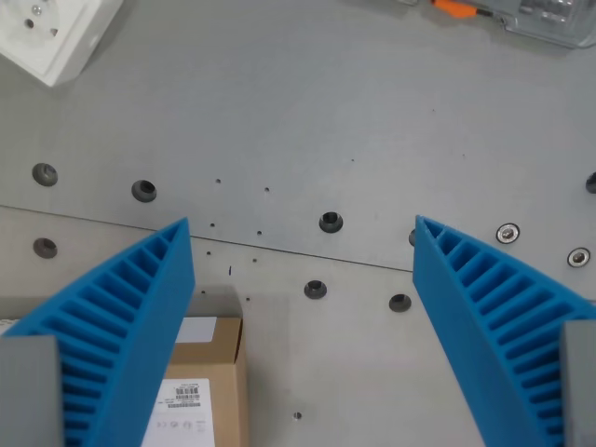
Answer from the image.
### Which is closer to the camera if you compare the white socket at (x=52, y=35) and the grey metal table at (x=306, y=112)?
the white socket

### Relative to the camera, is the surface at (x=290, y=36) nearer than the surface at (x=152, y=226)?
yes

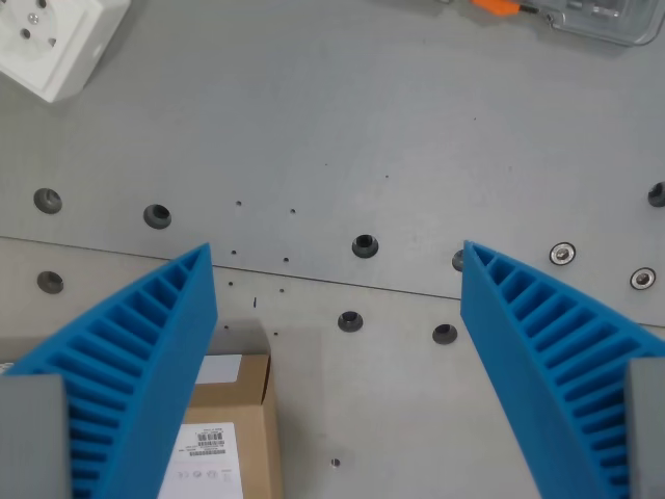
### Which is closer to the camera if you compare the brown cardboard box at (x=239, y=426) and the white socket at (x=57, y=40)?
the white socket

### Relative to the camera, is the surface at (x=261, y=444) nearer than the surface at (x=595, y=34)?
no

